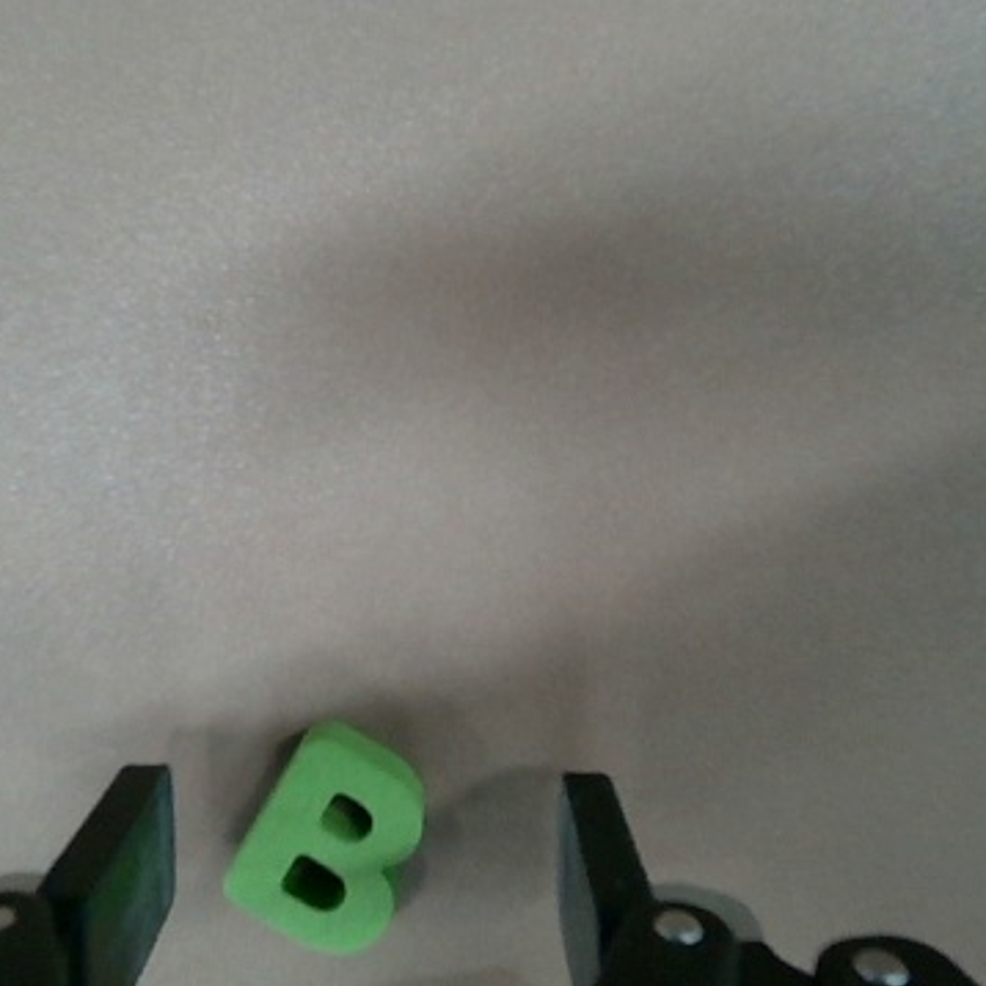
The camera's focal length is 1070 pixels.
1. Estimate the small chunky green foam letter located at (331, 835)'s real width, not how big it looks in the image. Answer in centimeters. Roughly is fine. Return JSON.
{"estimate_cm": 2}
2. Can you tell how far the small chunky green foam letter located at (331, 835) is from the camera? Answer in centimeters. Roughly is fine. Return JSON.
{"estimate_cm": 16}
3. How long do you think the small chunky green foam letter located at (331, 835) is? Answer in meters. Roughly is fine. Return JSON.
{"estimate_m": 0.03}
